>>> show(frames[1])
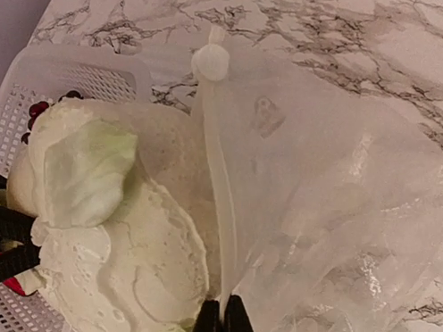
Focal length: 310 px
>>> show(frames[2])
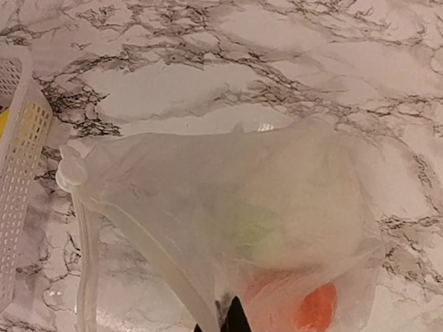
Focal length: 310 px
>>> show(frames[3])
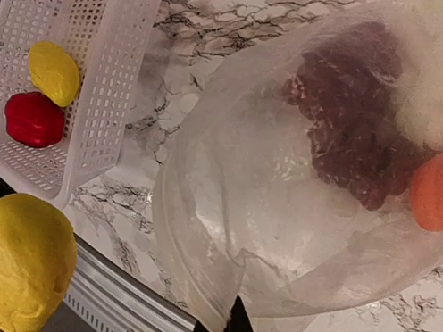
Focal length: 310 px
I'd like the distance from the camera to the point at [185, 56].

Approximately 31.6 centimetres

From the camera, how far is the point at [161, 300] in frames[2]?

Approximately 30.2 centimetres

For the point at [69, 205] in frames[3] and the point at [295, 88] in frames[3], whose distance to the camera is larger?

The point at [69, 205] in frames[3]

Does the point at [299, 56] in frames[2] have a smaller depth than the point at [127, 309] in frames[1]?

No

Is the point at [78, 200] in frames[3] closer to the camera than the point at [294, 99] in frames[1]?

No

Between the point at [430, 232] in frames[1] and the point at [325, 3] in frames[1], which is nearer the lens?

The point at [430, 232] in frames[1]

